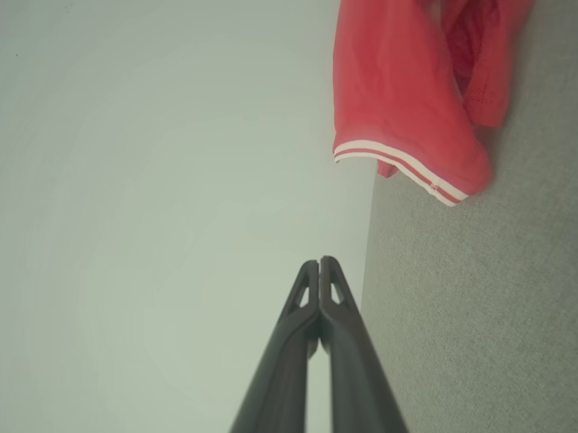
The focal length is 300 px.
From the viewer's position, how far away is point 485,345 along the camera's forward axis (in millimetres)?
172

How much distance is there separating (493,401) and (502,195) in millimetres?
127

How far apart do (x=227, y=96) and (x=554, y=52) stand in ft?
1.727

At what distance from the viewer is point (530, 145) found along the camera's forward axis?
0.472ft

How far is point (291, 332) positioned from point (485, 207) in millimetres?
162

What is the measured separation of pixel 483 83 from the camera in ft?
0.517

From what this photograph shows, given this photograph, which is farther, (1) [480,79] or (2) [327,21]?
(2) [327,21]

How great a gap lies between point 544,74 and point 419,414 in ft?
0.932

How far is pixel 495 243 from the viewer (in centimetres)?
16.6

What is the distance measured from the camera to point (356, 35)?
8.61 inches

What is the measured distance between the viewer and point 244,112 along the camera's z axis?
0.587 m

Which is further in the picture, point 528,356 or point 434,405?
point 434,405

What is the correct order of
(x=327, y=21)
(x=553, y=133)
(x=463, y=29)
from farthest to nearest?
(x=327, y=21)
(x=463, y=29)
(x=553, y=133)

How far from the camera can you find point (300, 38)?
1.813 ft

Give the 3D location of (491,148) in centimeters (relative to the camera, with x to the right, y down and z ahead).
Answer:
(12.1, -4.1, 17.0)

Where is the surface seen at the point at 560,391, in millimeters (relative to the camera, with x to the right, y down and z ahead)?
(131, 84, 123)

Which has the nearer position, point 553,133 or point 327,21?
point 553,133

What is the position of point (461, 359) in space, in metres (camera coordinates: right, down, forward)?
(0.123, 0.102, 0.194)

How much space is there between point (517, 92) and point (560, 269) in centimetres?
9.6

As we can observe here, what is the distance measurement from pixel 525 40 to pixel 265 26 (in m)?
0.491

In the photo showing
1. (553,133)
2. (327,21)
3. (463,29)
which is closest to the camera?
(553,133)

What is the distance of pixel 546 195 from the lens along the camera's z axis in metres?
0.134

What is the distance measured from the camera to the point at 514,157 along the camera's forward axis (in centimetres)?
15.4
